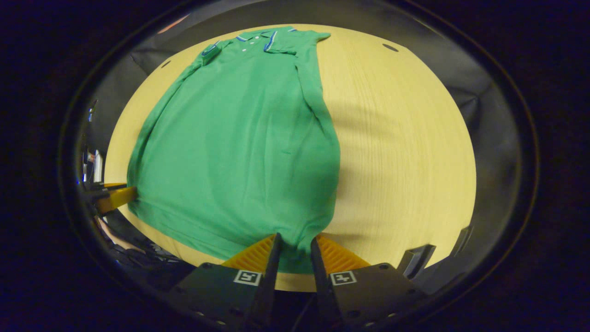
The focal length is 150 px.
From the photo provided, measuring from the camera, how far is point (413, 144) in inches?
5.77

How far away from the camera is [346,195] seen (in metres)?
0.140

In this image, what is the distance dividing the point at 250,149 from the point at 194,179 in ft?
0.257

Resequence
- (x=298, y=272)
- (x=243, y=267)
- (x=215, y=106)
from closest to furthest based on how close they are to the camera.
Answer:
(x=243, y=267)
(x=298, y=272)
(x=215, y=106)

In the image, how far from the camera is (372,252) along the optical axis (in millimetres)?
127

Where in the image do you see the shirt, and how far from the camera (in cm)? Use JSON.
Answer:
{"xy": [239, 147], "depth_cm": 14.5}

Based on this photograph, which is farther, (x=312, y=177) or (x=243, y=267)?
(x=312, y=177)

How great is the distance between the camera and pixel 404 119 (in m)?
0.154

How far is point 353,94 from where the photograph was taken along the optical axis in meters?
0.163

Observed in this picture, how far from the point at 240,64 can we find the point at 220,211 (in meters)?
0.239

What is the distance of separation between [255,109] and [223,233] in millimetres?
159

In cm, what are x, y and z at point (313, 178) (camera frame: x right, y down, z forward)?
(1.6, 0.9, 13.8)

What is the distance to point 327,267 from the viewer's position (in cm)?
7.5

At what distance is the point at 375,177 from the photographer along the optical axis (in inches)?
5.57

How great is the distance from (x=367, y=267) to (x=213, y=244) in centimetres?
15.4

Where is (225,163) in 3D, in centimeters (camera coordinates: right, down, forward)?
(-7.5, -0.8, 14.3)

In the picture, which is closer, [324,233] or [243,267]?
[243,267]

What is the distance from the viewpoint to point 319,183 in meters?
0.137
